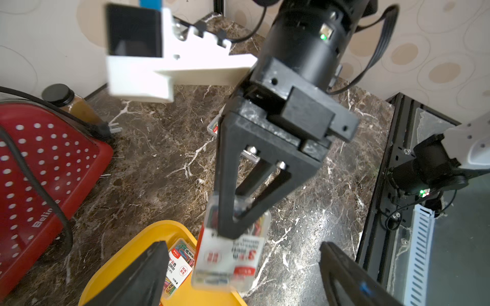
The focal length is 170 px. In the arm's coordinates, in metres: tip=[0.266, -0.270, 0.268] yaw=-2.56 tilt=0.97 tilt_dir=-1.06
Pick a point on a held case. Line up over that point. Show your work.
Held case: at (228, 259)
Going straight down, the gripper lands at: (237, 250)
Offset right in the image ≈ -0.007 m
Offset up in the image ≈ -0.006 m
Image right, in the arm's axes = (cos(yaw), sin(yaw)) = (cos(-2.56), sin(-2.56)) = (-0.836, -0.549)
Image up, in the arm's axes = (-sin(yaw), cos(yaw)) = (0.549, -0.836)
Move = offset right × image right + offset up × image up = -0.007 × (-0.836, -0.549) + (-0.006) × (0.549, -0.836) = (0.003, 0.009) m
New position = tip + move = (0.266, -0.270) + (0.003, 0.009) = (0.269, -0.261) m
Length of the move = √(0.003² + 0.009²) = 0.009 m
Lined up to begin with (within 0.02 m)? 0.009 < 0.02, so yes
